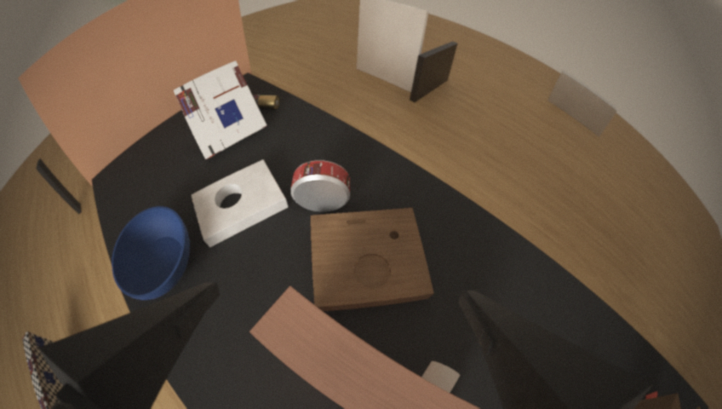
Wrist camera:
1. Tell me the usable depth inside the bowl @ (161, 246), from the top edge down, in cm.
4.6
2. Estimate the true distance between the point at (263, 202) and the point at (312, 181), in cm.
9.8
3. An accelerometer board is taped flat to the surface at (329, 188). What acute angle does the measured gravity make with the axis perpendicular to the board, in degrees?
90
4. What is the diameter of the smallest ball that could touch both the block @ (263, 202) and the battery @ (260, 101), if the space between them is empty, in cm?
17.5
